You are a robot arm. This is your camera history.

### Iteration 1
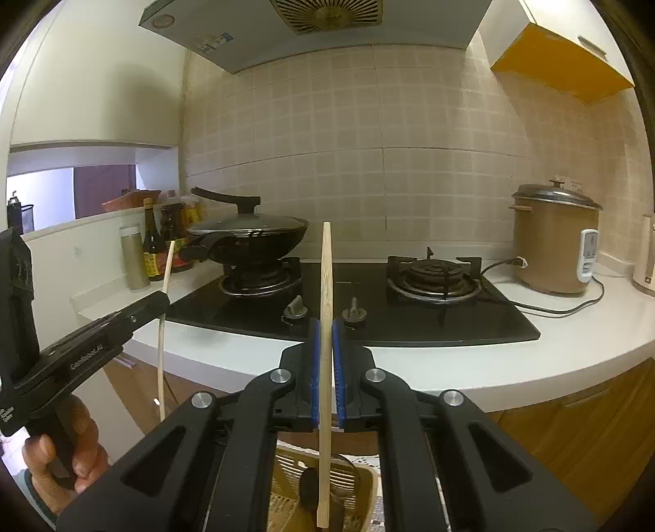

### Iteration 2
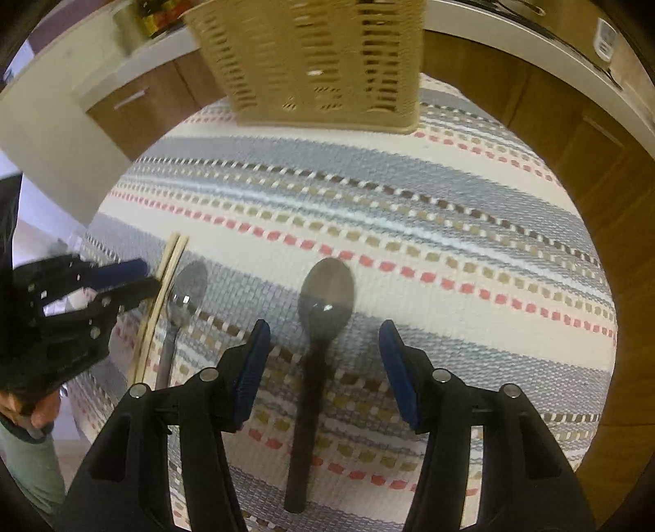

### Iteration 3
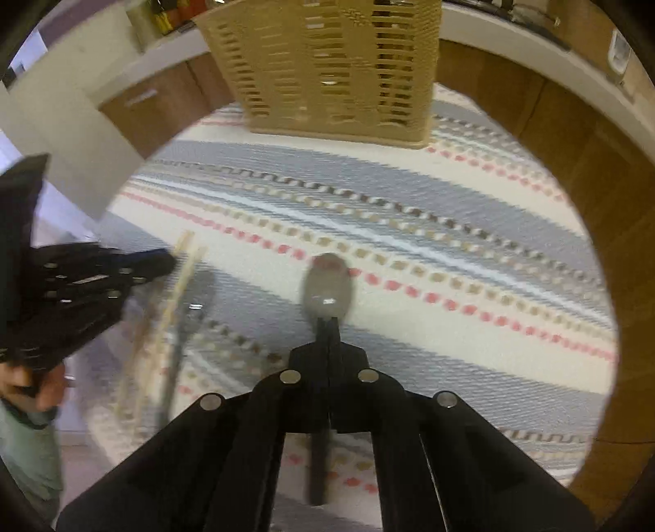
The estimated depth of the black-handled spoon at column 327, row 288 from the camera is 14.0 centimeters.
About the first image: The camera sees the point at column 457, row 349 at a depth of 30.0 centimeters.
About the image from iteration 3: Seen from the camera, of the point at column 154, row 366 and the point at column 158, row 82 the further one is the point at column 158, row 82.
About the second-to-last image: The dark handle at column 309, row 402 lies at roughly 12.6 centimeters from the camera.
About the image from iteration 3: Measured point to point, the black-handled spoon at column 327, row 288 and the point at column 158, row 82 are 56.3 centimeters apart.
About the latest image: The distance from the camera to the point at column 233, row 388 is 14.2 centimeters.
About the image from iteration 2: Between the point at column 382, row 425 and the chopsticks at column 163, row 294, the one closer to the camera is the point at column 382, row 425.
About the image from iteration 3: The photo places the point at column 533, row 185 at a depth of 15.5 centimeters.
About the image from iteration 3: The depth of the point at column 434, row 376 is 12.6 centimeters.
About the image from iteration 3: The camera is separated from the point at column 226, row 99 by 38.5 centimeters.
